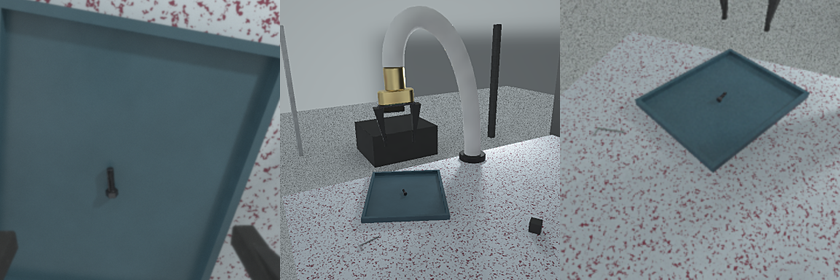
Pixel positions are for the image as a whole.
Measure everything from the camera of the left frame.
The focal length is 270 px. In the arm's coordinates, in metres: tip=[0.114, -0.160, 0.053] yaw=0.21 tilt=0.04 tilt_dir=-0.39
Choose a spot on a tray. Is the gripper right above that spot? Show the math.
Tray: at (131, 123)
Going straight down, the gripper lands at: (112, 120)
Offset right in the picture ≈ 0.016 m
Offset up in the picture ≈ -0.003 m
Picture right, in the arm's axes = (cos(yaw), sin(yaw)) = (cos(0.21), sin(0.21)) = (0.978, 0.208)
Picture up, in the arm's axes = (-sin(yaw), cos(yaw)) = (-0.208, 0.978)
Move = offset right × picture right + offset up × picture up = 0.016 × (0.978, 0.208) + (-0.003) × (-0.208, 0.978) = (0.016, 0.000) m
New position = tip + move = (0.114, -0.160) + (0.016, 0.000) = (0.130, -0.160) m
Distance to move = √(0.016² + 0.000²) = 0.016 m
Lined up (within 0.02 m)? 0.016 < 0.02, so yes
